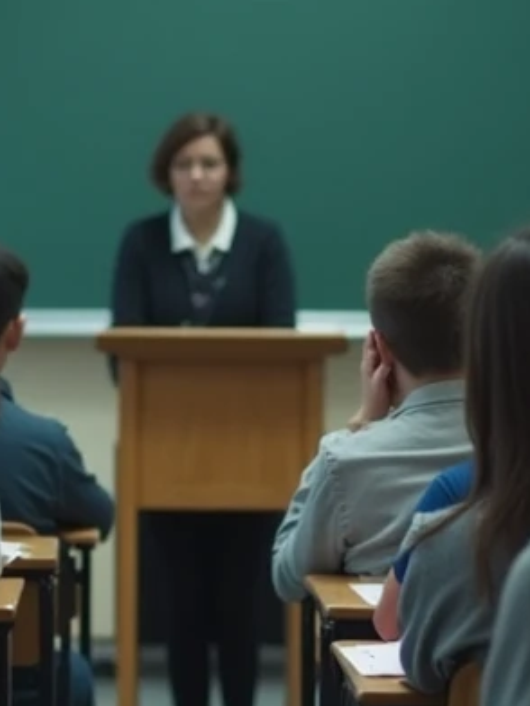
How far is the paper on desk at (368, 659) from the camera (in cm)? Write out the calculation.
Edge pixels: (340, 650), (399, 648)
Real size ≈ 7.1 cm
Apparent size = √((399 − 340)² + (650 − 648)²) = 59 px
Focal length ≈ 2020 px
Depth = focal length × real size / apparent size = 2020 × 7.1 / 59 = 243.1 cm
